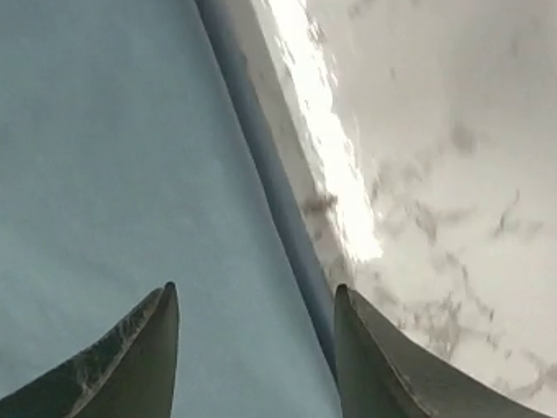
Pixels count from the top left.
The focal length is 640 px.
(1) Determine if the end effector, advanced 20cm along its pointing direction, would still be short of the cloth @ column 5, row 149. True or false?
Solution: False
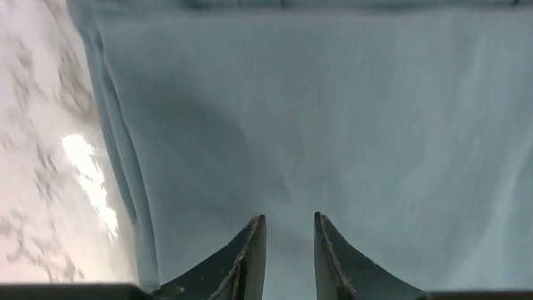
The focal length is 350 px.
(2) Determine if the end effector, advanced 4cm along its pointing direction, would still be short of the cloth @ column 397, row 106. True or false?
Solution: True
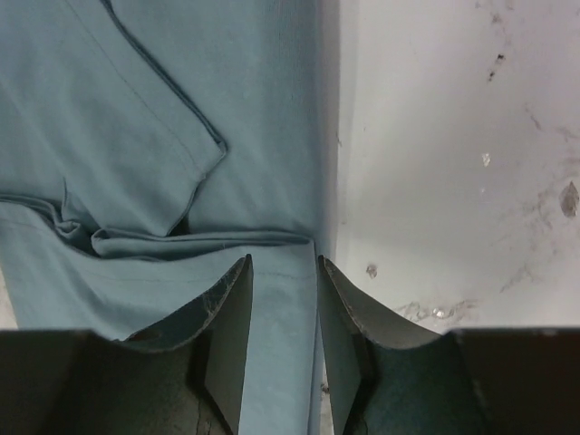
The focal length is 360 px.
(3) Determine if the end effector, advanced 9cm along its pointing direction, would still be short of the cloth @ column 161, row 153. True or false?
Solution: False
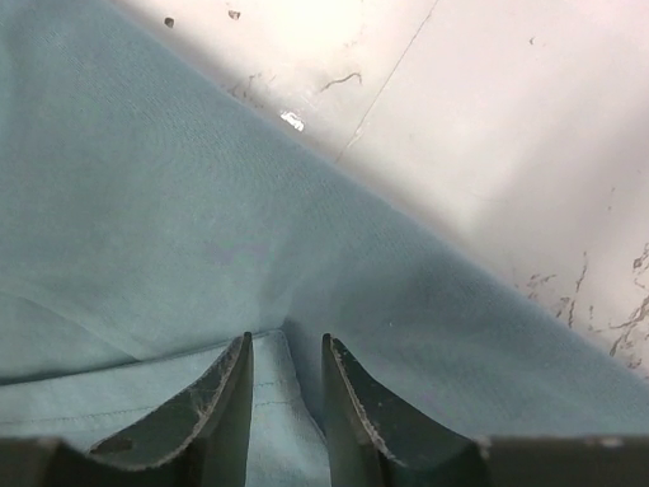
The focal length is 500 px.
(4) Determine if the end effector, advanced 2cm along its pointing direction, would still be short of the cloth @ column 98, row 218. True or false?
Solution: True
